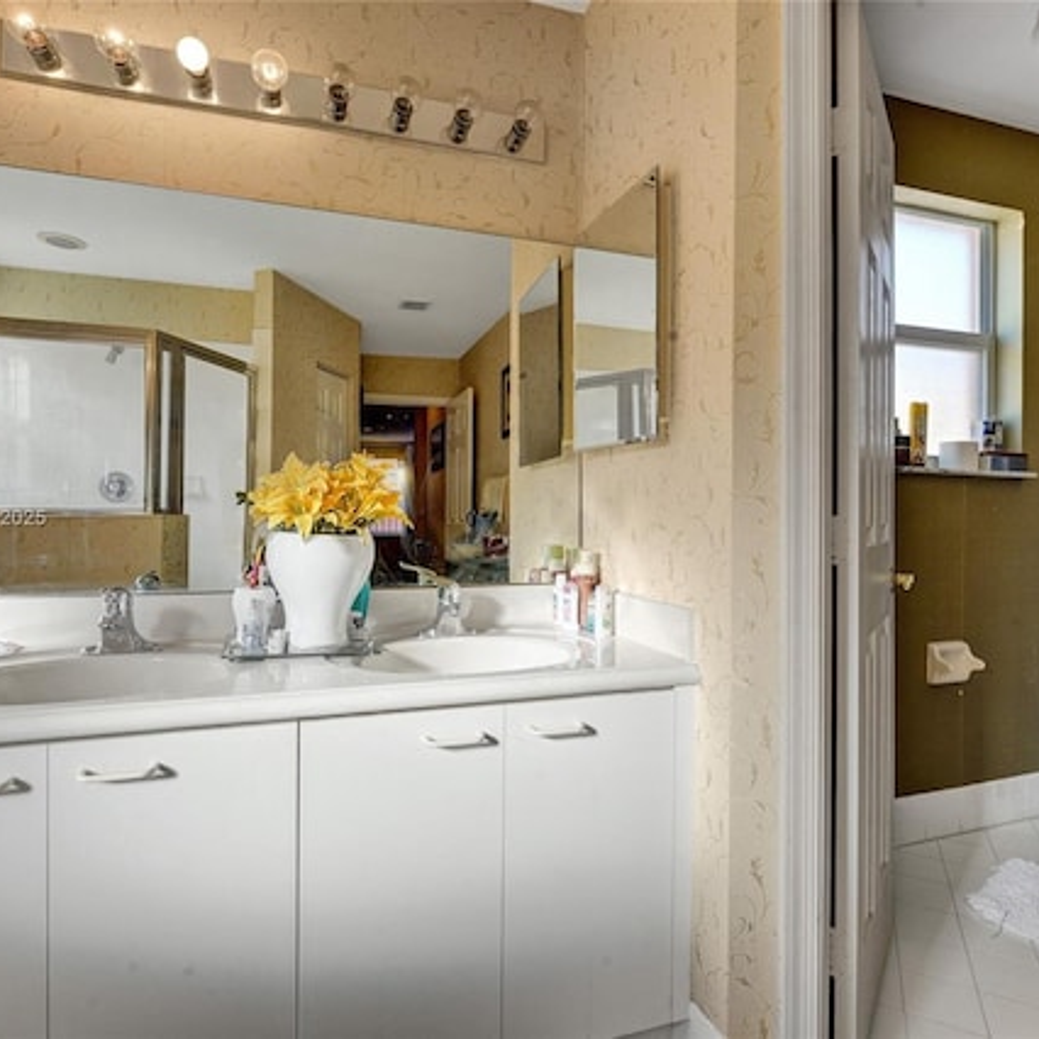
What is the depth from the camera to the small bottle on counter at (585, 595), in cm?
180.6
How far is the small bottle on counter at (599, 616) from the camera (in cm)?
168.9
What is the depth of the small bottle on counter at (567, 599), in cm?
183.3
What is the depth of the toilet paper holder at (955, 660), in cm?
238.1
